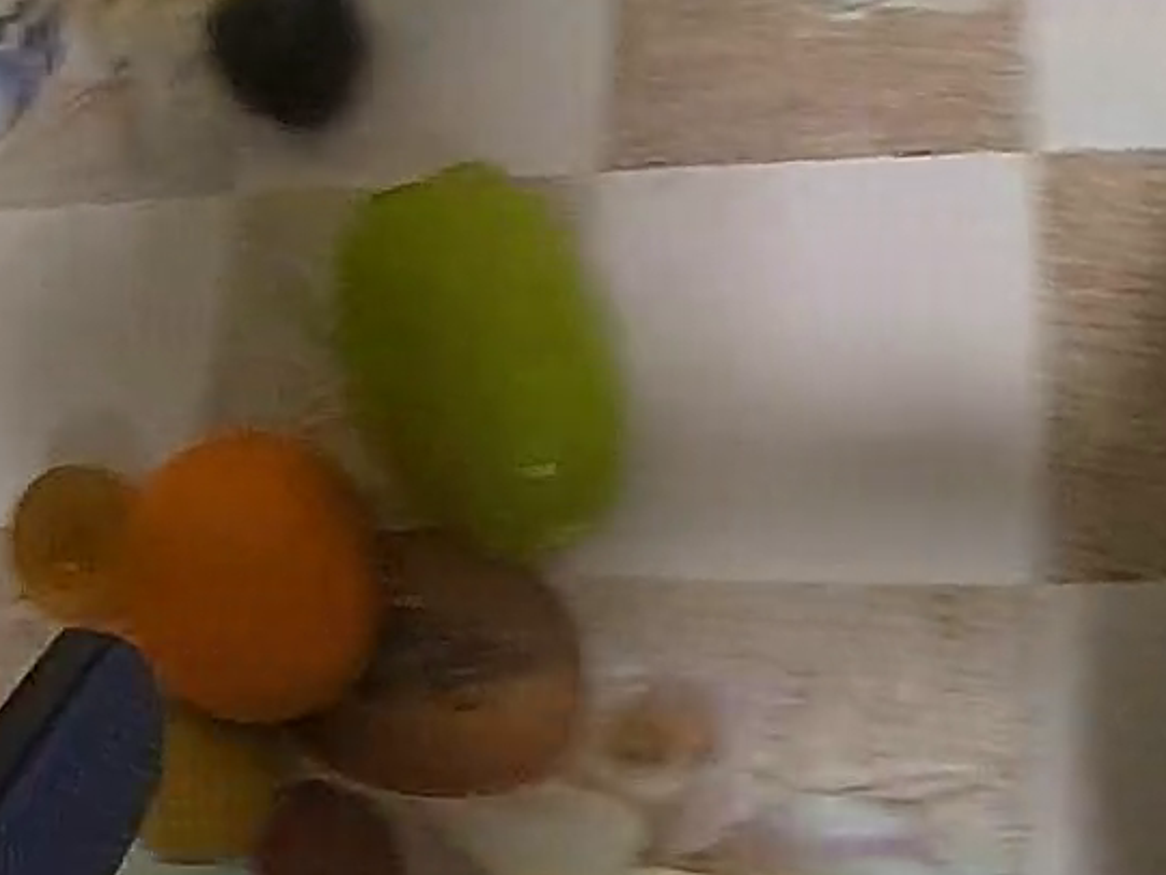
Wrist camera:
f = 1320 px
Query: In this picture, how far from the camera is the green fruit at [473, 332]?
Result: That's 16.3 cm.
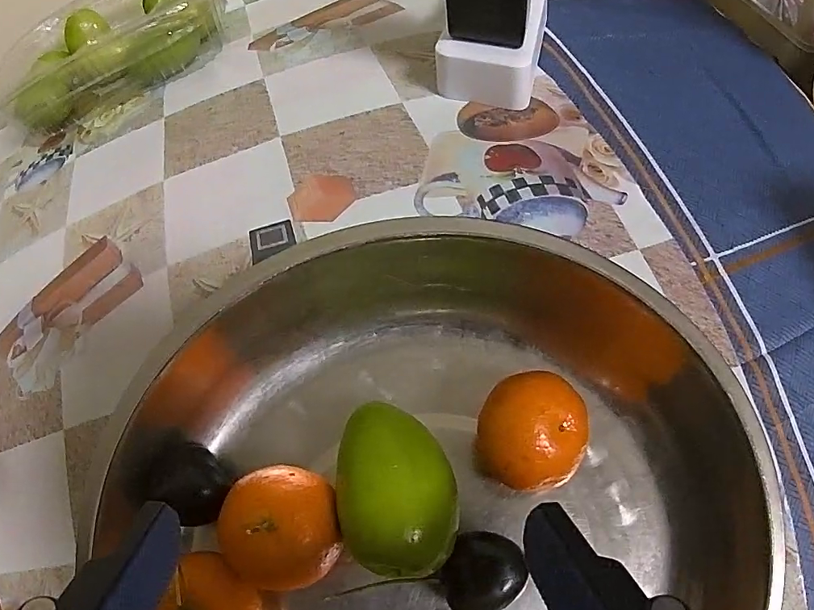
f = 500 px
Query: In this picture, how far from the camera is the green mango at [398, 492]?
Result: That's 13.1 cm.
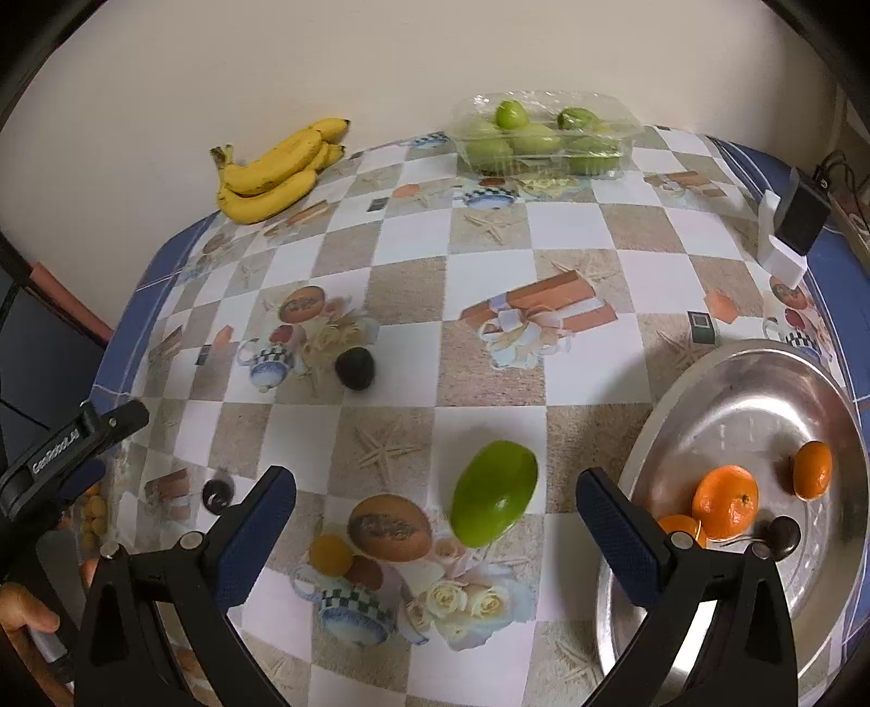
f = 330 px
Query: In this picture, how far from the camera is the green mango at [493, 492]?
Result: That's 14.3 cm.
